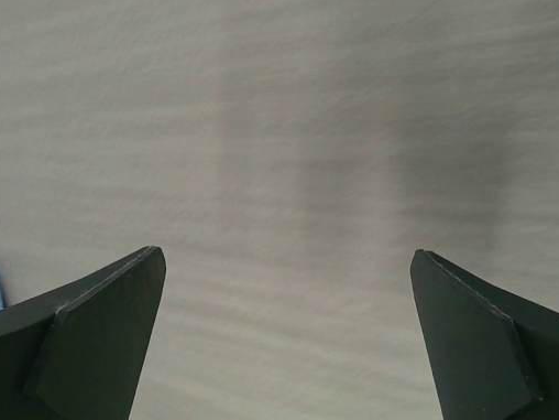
Need to know the nearer one: the point at (216, 67) or the point at (453, 364). Answer: the point at (453, 364)
please estimate depth for the point at (478, 238) Answer: 19.2 cm
How much extra distance from the camera does the point at (508, 212) have compared with the point at (155, 256)? Answer: 4.0 cm
Tell me how far into the scene the point at (374, 136) sits, measured from the camera. Answer: 21.1 cm
Please verify whether the lens is less than 30 cm from the point at (422, 98). (Y/N) Answer: Y
